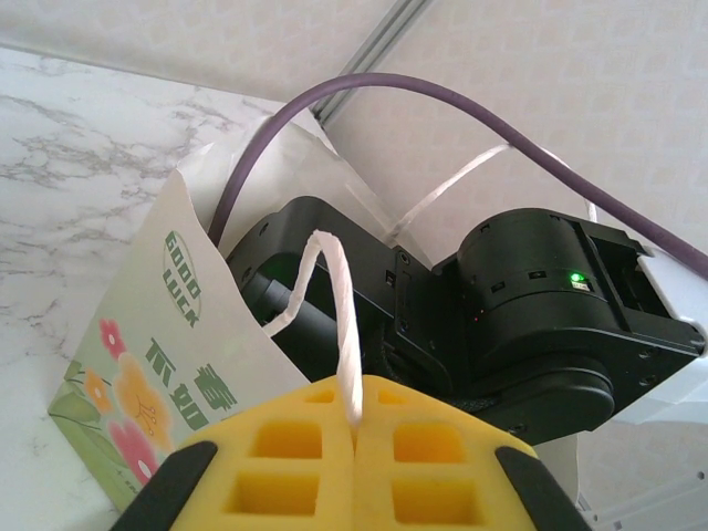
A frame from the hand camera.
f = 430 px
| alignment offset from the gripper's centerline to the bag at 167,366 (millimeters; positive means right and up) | [-86, -64] |
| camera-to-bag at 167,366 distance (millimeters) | 195 |
